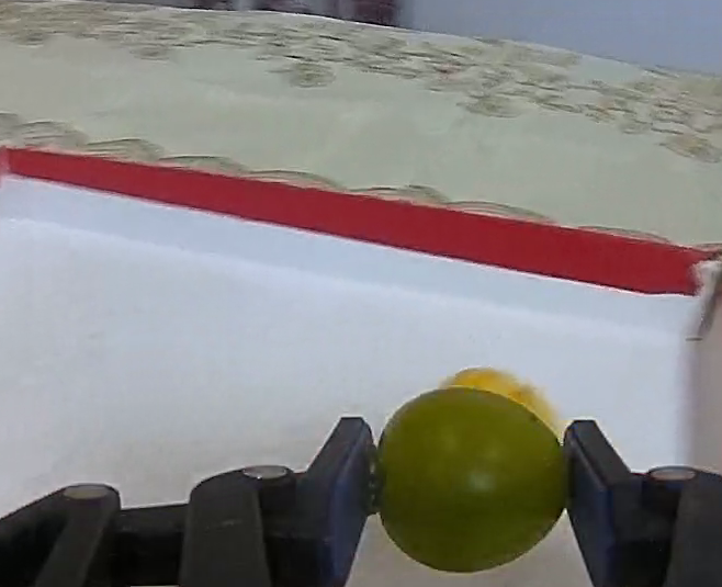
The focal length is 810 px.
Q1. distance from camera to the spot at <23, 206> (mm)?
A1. 352 mm

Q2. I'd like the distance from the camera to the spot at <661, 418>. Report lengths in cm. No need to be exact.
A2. 25 cm

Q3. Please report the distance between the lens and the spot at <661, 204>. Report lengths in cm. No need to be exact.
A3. 37 cm

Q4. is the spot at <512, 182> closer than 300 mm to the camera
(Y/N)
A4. N

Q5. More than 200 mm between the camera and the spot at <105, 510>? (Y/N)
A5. N

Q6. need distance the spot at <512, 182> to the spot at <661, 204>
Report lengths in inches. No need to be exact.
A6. 3 in

